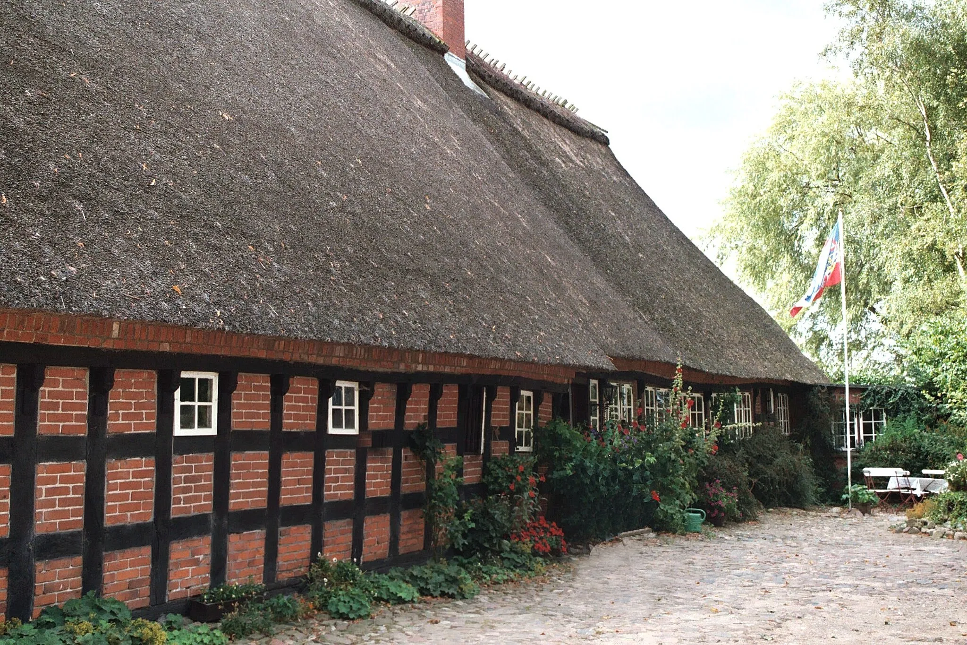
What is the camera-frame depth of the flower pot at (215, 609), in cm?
648.0
